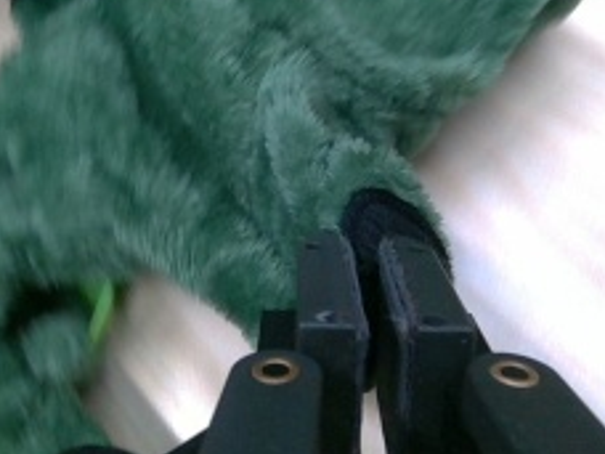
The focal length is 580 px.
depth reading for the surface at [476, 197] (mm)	167
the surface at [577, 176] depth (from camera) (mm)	166
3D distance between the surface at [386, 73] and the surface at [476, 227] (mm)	50
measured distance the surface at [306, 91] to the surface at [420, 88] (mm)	32
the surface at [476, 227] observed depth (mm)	163
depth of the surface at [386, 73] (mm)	163
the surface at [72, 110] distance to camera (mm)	164
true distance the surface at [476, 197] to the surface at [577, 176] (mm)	30
